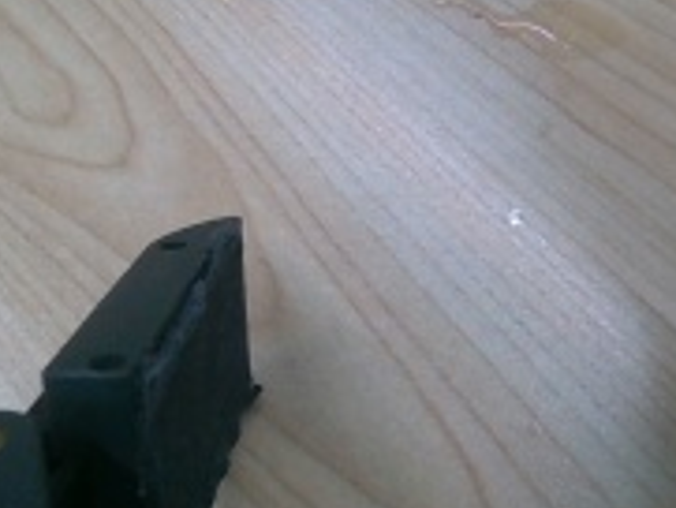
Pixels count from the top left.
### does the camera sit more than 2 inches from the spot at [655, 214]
Yep.

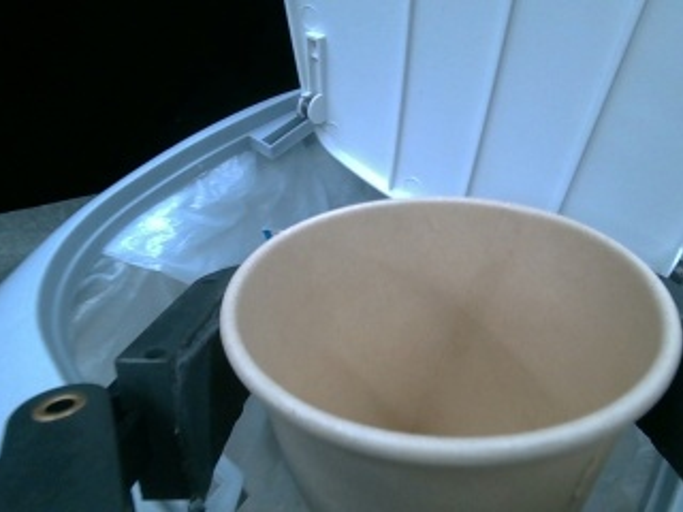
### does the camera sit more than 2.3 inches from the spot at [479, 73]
Yep.

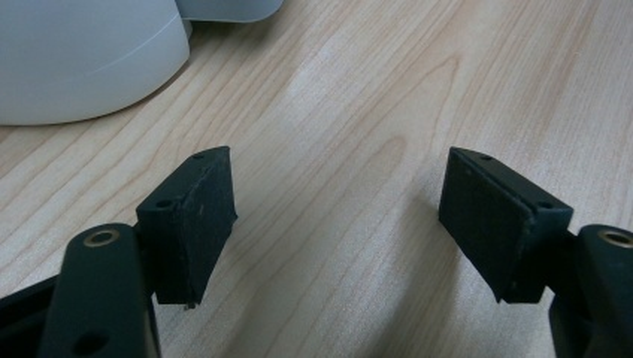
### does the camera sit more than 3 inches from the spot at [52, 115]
Yep.

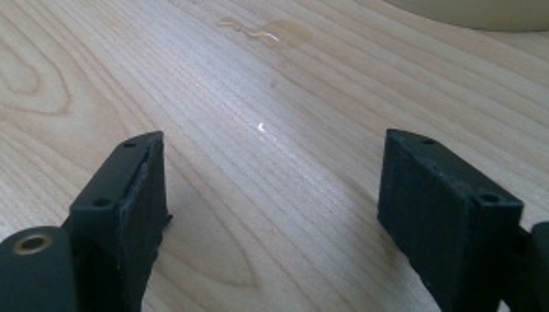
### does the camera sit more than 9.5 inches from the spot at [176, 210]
Nope.

